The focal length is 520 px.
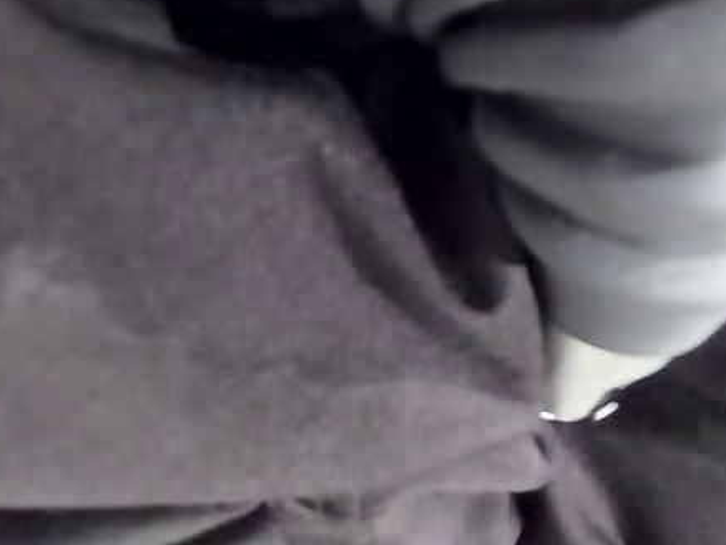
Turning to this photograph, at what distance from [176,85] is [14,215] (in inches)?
1.09

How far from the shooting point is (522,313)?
7.7cm

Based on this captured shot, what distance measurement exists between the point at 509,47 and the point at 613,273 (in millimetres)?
32

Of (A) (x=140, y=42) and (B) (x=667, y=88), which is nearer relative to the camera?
(B) (x=667, y=88)

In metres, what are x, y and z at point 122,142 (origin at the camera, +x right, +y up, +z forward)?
(-0.033, 0.018, 0.073)

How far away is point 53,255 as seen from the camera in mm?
68

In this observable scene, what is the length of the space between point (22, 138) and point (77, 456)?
4.3cm

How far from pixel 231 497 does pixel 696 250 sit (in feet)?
0.231

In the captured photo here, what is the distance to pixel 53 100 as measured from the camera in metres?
0.072

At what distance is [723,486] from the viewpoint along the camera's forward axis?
0.279 ft

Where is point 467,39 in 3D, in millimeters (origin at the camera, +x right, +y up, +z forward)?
(14, 31, 69)

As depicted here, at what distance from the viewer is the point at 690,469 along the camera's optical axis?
87 millimetres

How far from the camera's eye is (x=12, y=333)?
65mm

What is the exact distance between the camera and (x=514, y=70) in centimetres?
6.4

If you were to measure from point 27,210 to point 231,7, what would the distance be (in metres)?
0.042

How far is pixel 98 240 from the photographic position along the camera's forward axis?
71 millimetres

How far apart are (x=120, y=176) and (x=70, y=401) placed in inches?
1.20

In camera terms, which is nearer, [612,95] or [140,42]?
[612,95]

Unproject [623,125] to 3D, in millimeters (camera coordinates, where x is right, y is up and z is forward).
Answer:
(30, 17, 60)

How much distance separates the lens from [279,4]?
78 millimetres
